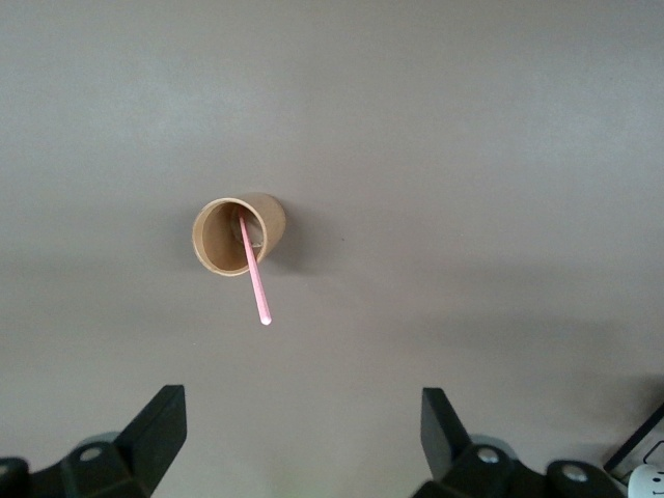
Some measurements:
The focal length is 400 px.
How much approach distance remains between the fingertips and the tan-brown cup in millimetres?
316

What's the sideways correction so the jaws line up with the pink chopstick in millimetres? Count right as positive.
-49

How far must the end effector move forward until its tips are level with the pink chopstick in millimetres?
199

Give me the side offset to the tan-brown cup, measured from the fingertips. [millimetres] Use signs: + is right.
-123

